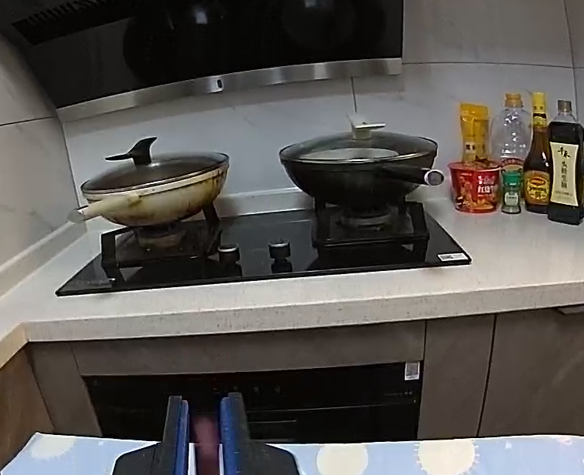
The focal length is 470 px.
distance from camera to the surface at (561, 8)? Relative to the camera, the surface at (561, 8) sits at a depth of 1079 mm.
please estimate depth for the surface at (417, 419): In this image, the depth of the surface at (417, 419) is roughly 773 mm.
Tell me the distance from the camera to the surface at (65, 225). Judging by eye, the surface at (65, 225) is 1166 mm from the camera.
